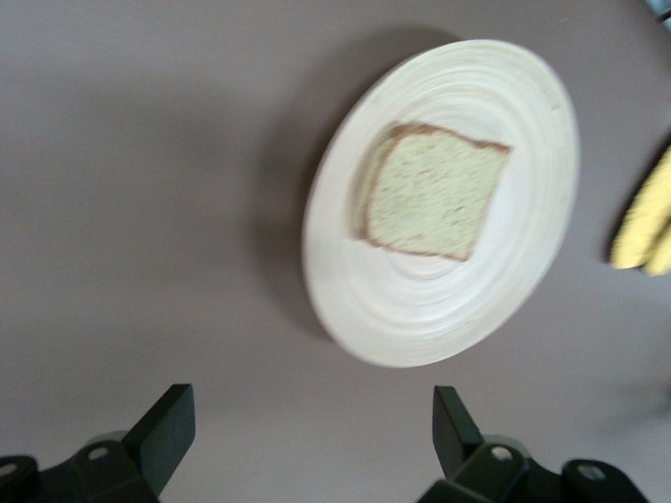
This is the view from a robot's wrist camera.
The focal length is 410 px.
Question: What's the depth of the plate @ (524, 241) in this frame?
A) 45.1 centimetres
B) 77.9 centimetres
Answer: A)

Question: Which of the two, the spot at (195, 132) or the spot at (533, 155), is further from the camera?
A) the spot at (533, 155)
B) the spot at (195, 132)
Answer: A)

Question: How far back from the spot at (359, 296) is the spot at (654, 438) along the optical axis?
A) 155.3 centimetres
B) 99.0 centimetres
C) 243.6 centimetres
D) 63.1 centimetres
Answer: D)

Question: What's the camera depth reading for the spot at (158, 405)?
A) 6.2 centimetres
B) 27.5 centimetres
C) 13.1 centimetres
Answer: C)

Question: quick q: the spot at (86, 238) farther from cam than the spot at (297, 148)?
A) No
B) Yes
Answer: A)

